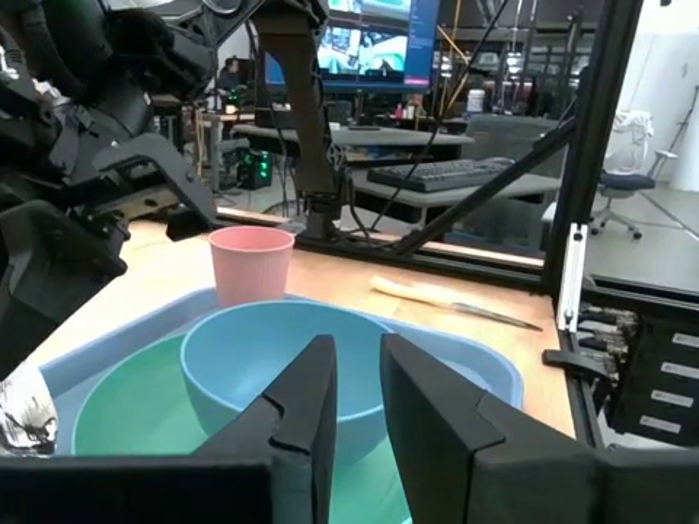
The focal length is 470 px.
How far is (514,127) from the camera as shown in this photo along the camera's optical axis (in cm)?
222.9

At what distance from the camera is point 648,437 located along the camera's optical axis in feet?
2.247

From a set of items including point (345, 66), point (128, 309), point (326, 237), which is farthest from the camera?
point (345, 66)

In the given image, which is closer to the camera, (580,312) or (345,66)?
(580,312)

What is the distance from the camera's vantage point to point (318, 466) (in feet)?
0.216

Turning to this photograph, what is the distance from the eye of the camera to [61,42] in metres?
0.240

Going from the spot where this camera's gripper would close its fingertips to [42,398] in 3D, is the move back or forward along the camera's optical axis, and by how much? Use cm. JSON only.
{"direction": "forward", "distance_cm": 9.5}

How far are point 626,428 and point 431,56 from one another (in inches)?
54.02

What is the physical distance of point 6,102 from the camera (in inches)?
8.18

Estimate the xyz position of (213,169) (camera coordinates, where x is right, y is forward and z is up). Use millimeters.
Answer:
(-1515, 5123, 1023)

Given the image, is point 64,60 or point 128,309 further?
point 128,309

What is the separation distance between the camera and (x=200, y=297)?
0.521 m

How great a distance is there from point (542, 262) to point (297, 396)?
75.1 centimetres

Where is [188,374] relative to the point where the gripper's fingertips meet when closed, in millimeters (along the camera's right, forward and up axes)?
(-92, 150, -44)

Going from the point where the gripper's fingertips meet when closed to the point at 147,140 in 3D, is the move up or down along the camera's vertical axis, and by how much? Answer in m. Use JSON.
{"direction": "up", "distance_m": 0.075}

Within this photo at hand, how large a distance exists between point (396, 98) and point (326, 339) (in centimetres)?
163.2

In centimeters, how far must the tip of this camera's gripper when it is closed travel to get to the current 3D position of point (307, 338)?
26.5

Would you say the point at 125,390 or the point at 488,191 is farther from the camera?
the point at 488,191

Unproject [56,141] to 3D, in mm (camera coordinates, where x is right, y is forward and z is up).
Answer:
(-152, 232, 62)

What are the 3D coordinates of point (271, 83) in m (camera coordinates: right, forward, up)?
(-0.215, 1.279, 0.487)

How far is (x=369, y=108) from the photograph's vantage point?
61.45 inches

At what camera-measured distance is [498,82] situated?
431.0 cm

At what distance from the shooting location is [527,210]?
135.8cm

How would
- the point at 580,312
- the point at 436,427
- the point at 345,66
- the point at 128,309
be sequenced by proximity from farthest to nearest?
1. the point at 345,66
2. the point at 580,312
3. the point at 128,309
4. the point at 436,427

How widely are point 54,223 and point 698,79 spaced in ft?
20.703

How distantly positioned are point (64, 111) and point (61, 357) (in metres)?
0.217

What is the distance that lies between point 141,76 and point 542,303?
0.563 meters
